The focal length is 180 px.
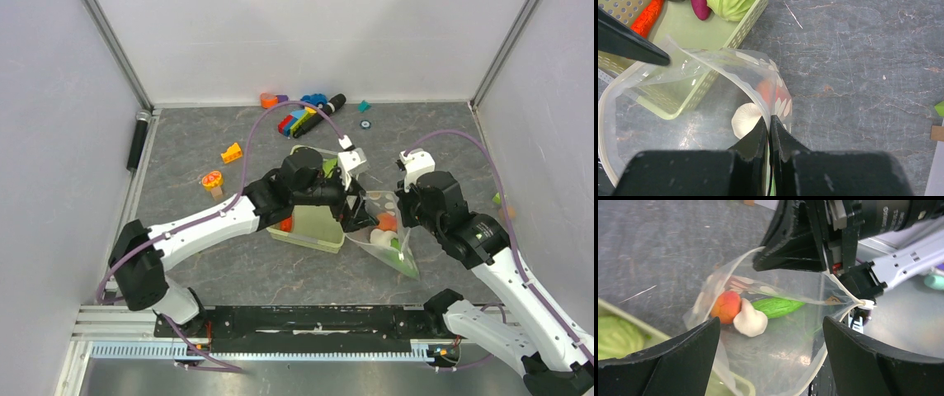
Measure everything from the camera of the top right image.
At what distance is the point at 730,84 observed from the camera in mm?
358

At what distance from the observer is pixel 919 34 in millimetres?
386

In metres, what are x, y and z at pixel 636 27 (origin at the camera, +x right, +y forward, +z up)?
(-0.245, 0.327, 0.129)

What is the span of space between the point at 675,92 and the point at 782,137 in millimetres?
317

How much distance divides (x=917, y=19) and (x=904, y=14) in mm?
30

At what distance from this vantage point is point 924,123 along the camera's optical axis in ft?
1.235

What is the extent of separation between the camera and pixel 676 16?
35.5 centimetres

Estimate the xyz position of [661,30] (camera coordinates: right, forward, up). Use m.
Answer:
(-0.216, 0.352, 0.132)

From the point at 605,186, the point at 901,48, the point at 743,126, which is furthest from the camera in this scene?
the point at 901,48

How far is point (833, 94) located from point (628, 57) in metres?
0.334

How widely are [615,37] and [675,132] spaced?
0.930 ft

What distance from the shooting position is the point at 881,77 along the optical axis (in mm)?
376

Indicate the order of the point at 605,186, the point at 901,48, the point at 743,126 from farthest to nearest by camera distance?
1. the point at 901,48
2. the point at 605,186
3. the point at 743,126

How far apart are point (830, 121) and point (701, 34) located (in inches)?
12.31

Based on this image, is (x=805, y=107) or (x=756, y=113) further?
(x=805, y=107)

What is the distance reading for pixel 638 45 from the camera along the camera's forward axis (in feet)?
0.354

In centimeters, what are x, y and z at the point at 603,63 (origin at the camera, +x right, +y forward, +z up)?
(-26.5, 28.2, 5.5)

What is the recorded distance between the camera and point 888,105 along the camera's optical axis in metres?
0.374

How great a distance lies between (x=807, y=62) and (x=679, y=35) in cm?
26.1

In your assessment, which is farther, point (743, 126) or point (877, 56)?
point (877, 56)

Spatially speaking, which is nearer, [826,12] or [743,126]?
[743,126]

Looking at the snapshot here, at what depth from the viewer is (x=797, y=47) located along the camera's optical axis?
0.369 metres

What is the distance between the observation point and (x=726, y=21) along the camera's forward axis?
0.359m
